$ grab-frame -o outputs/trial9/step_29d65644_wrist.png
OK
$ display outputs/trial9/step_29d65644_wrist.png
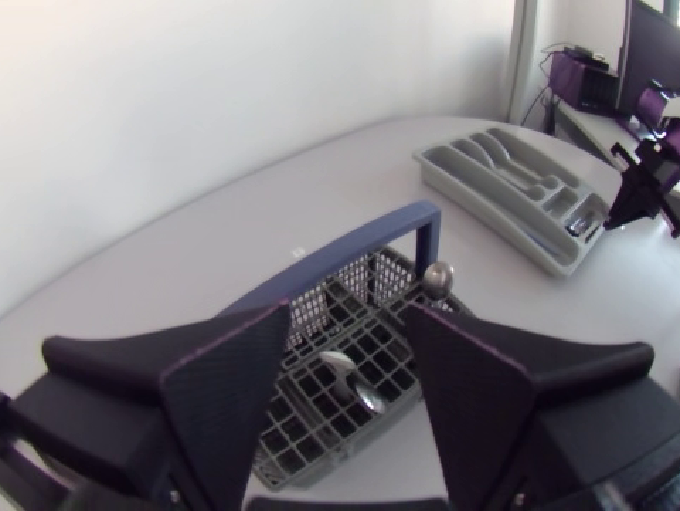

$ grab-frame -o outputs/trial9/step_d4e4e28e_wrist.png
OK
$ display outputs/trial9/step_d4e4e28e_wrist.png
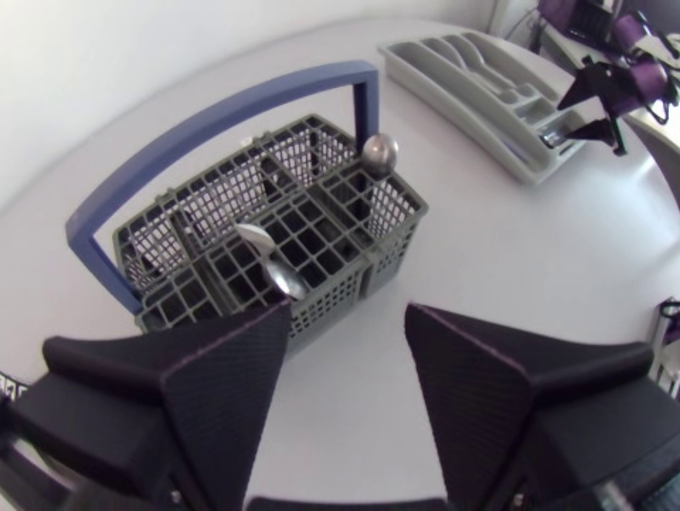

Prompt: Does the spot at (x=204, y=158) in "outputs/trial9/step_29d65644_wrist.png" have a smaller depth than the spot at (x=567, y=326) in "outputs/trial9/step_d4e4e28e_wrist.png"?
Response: No

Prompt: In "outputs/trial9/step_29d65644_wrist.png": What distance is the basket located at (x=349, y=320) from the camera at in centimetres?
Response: 27.0

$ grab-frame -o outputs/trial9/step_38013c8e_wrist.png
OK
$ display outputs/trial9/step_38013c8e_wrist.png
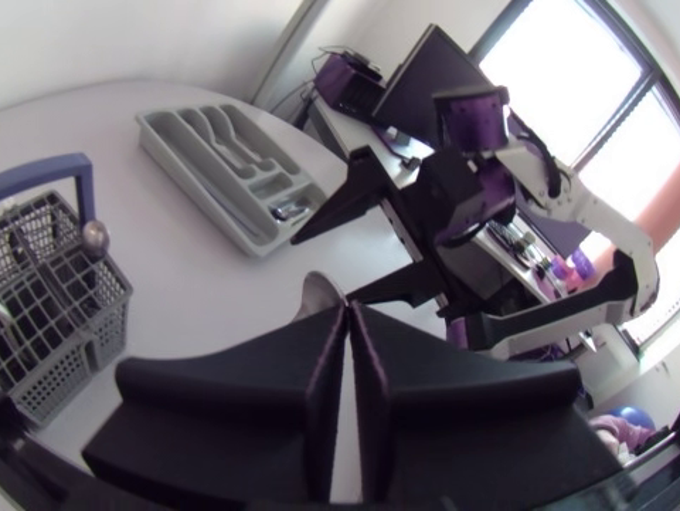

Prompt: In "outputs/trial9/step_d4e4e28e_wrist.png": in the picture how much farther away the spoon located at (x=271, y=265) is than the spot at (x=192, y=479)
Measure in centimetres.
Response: 13.9

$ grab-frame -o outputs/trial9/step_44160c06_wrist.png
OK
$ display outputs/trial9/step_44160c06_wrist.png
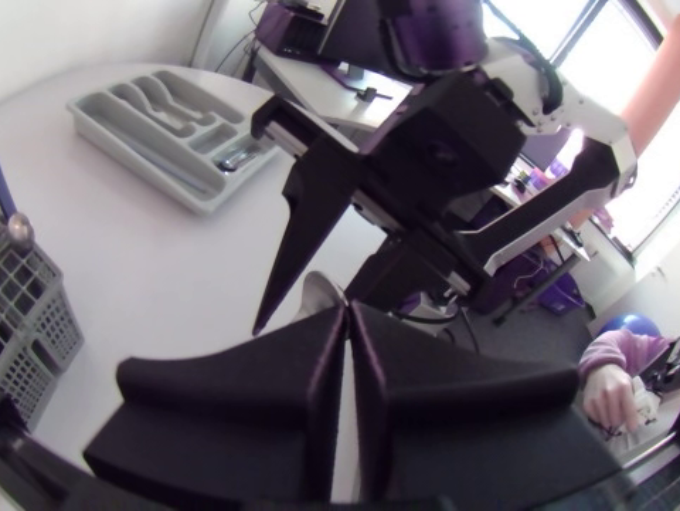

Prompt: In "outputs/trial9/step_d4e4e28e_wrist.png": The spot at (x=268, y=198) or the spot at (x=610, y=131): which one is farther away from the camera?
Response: spot at (x=610, y=131)

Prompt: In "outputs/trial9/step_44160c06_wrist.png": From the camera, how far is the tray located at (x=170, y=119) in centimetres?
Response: 53.9

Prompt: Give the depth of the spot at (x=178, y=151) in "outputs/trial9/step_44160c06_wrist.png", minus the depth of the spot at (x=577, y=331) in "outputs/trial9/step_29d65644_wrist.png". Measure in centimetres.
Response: 10.1

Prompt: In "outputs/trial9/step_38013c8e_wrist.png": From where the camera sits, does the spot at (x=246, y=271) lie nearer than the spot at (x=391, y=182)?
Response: No

